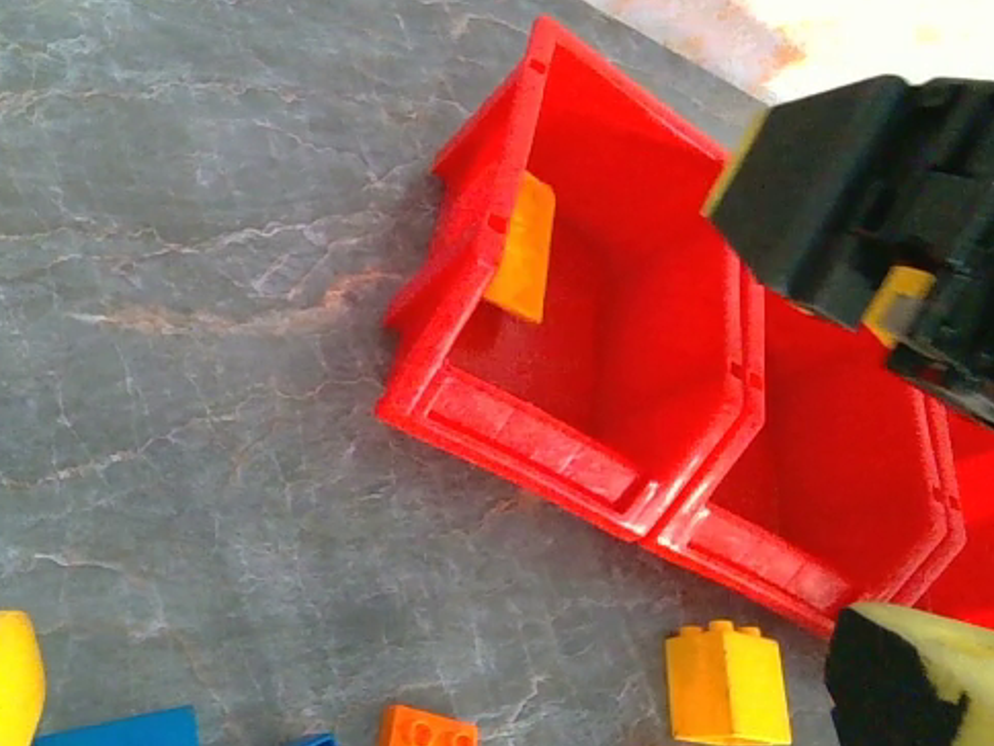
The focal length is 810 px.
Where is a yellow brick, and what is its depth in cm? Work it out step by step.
Location: (726, 671)
Opposite edges: (728, 622), (728, 744)
Size in pixels = 744 - 622 = 122 px
True size ≈ 4.4 cm
Distance from the camera = focal length × true size / size in pixels = 810 × 4.4 / 122 = 29.2 cm
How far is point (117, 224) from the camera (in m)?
0.286
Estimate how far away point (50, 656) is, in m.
0.222
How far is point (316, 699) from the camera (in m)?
0.254
